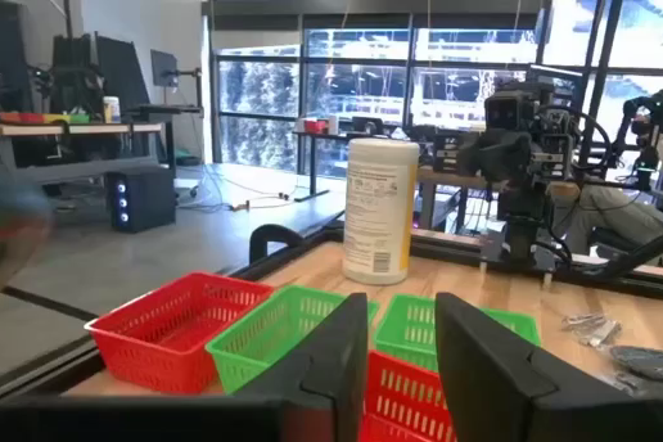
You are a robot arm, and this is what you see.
Q: wrist camera: gripper needs up or down to point at the green basket at (253, 344)?
A: It has to go down to point at the green basket at (253, 344).
Q: How far must you still advance to be level with the red basket at (174, 357)?
A: Around 194 millimetres forward.
Q: Vertically, in the tool's frame, how far is it from the tool tip's line to the red basket at (174, 357)?
A: You need 160 millimetres down.
Q: how far forward must the claw go to be level with the green basket at (253, 344)
A: Around 257 millimetres to go.
Q: Check whether the red basket at (174, 357) lies right of the TCP.
A: No.
